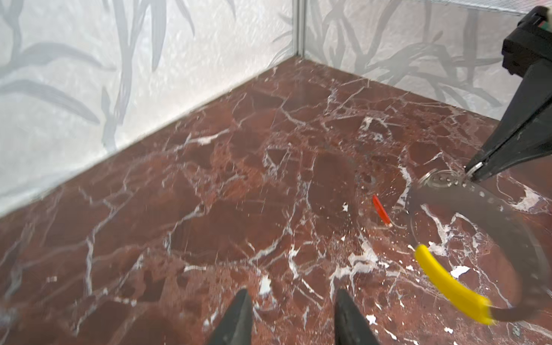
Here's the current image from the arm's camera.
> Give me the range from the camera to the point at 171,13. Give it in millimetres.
499 mm.
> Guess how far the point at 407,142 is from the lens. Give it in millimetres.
478 mm.
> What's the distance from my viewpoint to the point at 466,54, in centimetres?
55.5 cm.
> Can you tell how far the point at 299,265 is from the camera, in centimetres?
32.5 cm.
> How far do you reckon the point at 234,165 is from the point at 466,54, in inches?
23.2 in.
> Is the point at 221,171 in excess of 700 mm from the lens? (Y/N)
N.
